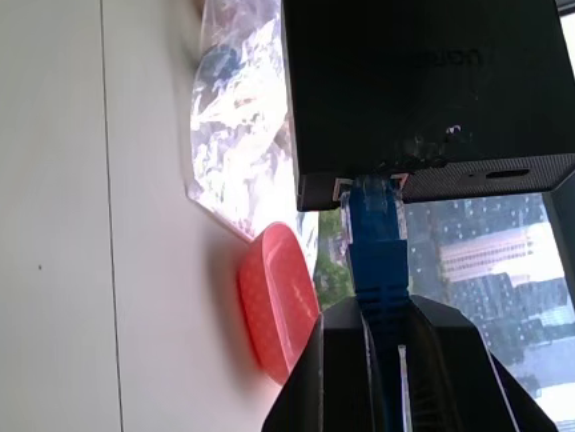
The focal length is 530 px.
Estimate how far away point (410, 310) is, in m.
0.093
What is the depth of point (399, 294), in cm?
9.5
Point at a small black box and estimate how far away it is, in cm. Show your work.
Position in the image: (430, 75)
Edges: (291, 94), (572, 70)
Span in pixels = sqrt((572 - 291)^2 + (94 - 70)^2) = 282 px
Physical span: about 5.4 cm
Depth = focal length * physical span / span in pixels = 530 * 5.4 / 282 = 10.1 cm
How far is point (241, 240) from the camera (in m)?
0.515
